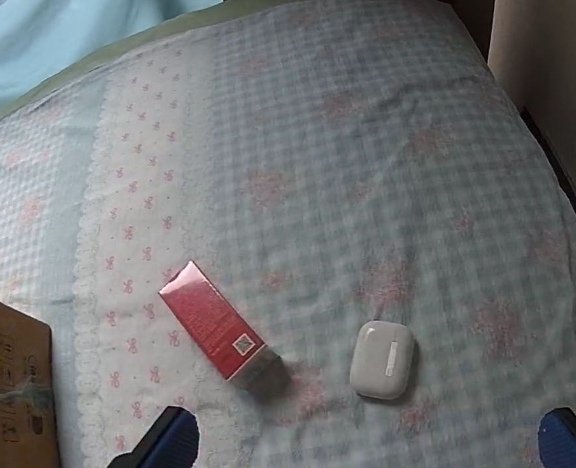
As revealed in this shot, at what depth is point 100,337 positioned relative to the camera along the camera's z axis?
1.213 feet

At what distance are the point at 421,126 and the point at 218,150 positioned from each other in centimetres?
21.9

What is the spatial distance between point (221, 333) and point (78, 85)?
0.552 meters

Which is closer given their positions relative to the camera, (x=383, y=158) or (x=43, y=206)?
(x=383, y=158)

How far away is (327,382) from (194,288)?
0.430 ft

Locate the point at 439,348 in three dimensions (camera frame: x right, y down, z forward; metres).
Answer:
(0.116, 0.087, 0.285)

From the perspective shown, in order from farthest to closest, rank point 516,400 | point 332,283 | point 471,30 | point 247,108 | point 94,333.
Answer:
point 471,30 → point 247,108 → point 94,333 → point 332,283 → point 516,400

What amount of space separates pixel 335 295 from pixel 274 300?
0.173 feet

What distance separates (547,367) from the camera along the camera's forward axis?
255mm

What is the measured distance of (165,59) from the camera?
0.558m

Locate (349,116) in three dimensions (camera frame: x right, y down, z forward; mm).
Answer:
(61, -128, 418)

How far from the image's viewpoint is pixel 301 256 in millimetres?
353

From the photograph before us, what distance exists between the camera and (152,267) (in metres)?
0.388

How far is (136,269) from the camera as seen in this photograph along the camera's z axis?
392 mm

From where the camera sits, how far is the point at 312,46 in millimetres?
491

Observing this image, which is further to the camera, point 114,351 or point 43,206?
point 43,206

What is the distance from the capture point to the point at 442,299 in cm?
30.3

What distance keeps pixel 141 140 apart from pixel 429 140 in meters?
0.343

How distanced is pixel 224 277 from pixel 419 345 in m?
0.181

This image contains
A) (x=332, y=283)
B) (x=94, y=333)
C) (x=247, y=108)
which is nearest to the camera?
(x=332, y=283)

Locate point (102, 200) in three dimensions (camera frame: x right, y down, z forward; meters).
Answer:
(-0.225, -0.046, 0.450)

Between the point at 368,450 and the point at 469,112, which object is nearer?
the point at 368,450

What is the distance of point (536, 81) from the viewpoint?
54.7 centimetres
